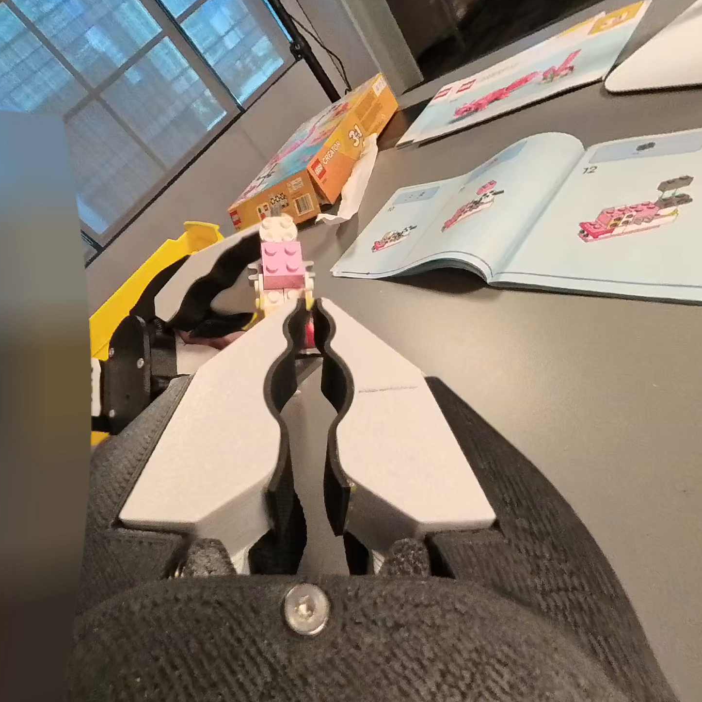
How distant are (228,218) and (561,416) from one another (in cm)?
304.4

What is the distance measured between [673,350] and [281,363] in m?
0.165

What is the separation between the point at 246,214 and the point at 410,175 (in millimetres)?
266

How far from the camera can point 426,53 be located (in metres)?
3.433

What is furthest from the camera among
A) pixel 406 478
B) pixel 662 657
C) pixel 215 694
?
pixel 662 657

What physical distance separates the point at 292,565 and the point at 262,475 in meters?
0.163

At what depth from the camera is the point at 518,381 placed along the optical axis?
20.5 cm

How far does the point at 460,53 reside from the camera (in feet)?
10.239

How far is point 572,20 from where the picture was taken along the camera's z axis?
1.472 ft

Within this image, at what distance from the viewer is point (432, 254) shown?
27.8 cm

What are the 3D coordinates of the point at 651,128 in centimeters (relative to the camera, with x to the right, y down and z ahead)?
(18.7, -14.3, 26.6)

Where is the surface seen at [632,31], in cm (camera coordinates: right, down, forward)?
(23.6, -27.6, 35.4)

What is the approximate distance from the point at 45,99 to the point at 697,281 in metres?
3.360

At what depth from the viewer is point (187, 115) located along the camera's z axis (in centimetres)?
275.0

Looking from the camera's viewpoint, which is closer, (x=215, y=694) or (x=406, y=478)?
(x=215, y=694)

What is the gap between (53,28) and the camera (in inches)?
86.51

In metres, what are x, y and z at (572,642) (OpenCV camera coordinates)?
(0.028, 0.037, 0.055)

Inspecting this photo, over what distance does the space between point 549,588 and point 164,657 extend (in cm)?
5.2

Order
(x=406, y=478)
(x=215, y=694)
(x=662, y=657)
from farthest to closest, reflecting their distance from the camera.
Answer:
(x=662, y=657), (x=406, y=478), (x=215, y=694)

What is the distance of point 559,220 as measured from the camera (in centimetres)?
25.5

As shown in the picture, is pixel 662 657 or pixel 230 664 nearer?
pixel 230 664

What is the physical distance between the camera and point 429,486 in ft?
0.238
